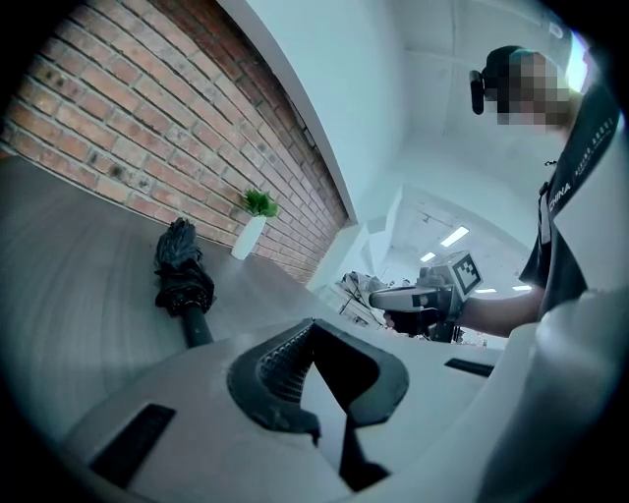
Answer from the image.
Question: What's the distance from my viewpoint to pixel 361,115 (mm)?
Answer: Looks like 707 mm.

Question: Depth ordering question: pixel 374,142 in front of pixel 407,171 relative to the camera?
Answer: yes

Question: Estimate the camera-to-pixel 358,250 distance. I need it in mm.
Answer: Around 1716 mm.

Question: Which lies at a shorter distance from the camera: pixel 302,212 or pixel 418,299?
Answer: Pixel 418,299 is nearer the lens.

